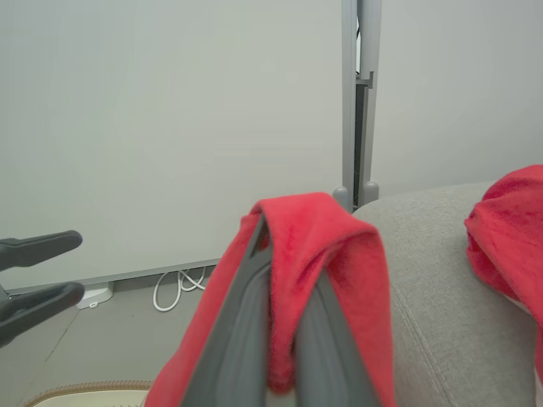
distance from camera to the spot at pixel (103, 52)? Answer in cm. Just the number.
50.4
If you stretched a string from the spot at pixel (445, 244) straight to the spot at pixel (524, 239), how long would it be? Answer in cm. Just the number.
9.6
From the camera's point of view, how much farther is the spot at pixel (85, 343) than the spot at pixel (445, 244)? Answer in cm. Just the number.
37.6
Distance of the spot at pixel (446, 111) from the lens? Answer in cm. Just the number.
60.6
